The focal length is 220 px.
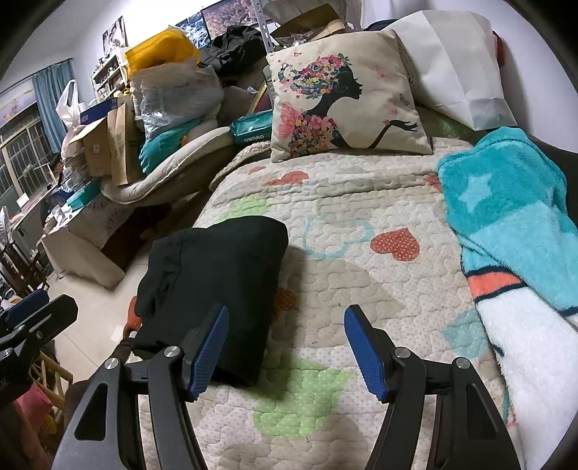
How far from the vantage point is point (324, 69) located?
375 mm

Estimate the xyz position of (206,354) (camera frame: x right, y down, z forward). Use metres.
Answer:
(-0.033, 0.043, 0.081)

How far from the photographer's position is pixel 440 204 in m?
0.27

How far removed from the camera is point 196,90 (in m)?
0.65

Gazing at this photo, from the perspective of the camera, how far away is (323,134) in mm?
429

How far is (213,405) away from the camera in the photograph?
163mm

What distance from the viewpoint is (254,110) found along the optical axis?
729mm

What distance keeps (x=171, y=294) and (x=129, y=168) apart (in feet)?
2.36

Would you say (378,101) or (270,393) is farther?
(378,101)

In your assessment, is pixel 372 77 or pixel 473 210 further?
pixel 372 77

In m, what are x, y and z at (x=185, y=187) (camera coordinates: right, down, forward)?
(-0.311, -0.190, 0.619)

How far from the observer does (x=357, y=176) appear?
34.7 cm

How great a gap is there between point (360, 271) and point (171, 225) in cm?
124.0

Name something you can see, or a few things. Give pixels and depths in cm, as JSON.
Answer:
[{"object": "quilted bed", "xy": [343, 289], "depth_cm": 23.2}]

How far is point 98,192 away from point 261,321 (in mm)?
1202

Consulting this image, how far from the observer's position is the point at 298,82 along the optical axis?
0.41m

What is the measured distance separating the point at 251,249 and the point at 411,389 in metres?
0.20

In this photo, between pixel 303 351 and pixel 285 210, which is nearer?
pixel 303 351
